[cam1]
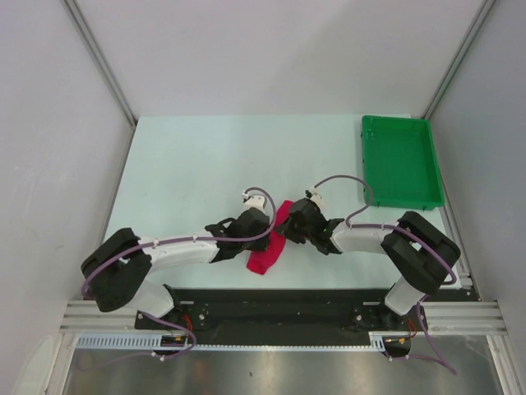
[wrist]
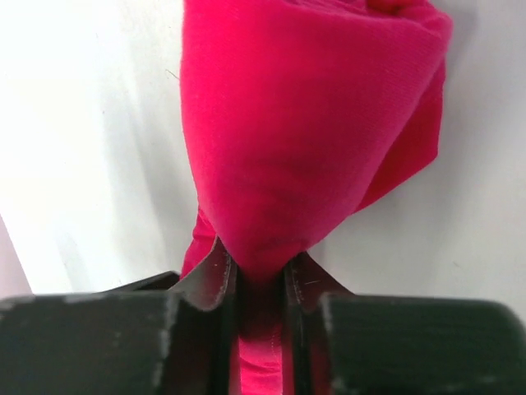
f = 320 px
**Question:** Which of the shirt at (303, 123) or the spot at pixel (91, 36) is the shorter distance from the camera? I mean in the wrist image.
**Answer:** The shirt at (303, 123).

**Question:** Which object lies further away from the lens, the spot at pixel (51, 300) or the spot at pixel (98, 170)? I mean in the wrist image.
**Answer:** The spot at pixel (98, 170).

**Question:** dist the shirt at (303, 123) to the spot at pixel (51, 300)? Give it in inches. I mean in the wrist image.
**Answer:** Roughly 2.7 inches.

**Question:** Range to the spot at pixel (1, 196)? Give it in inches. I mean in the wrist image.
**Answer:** Roughly 20.2 inches.

